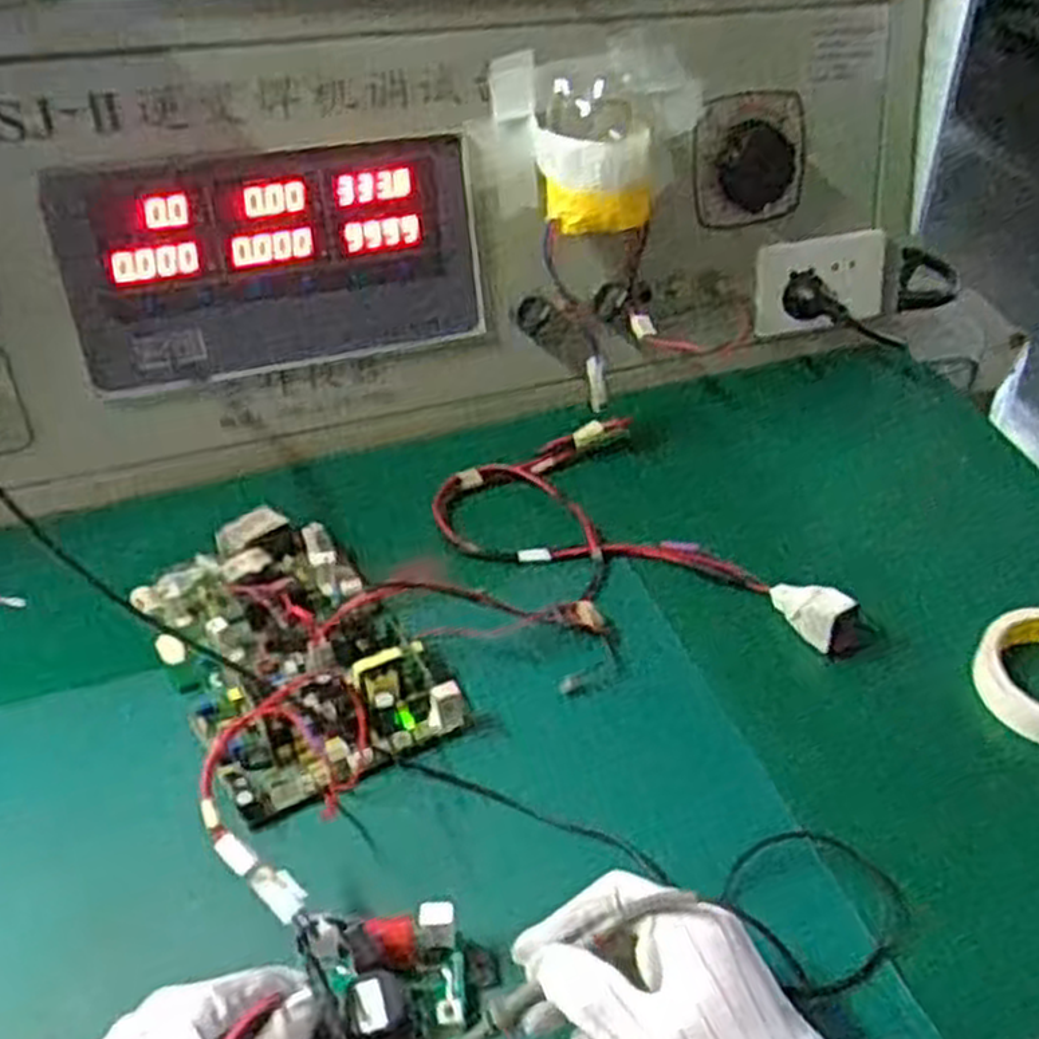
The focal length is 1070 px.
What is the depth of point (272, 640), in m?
0.579
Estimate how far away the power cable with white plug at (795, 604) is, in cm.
67.1
